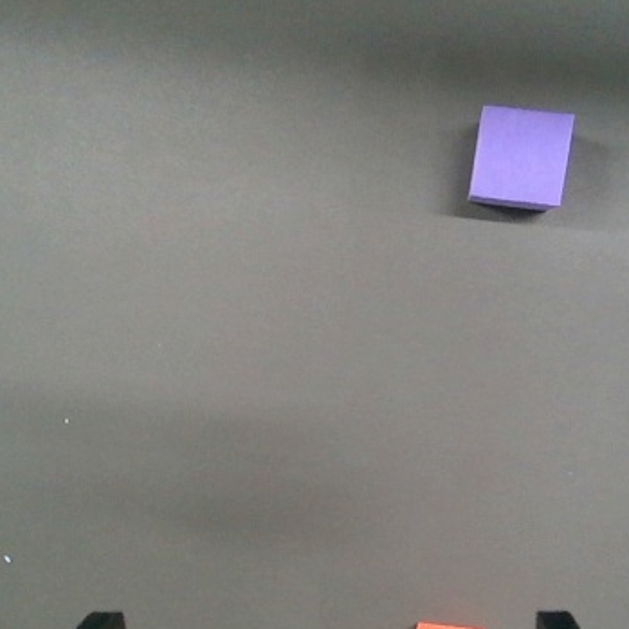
depth at the purple block = 471 millimetres.
estimated width of the purple block = 61 millimetres.
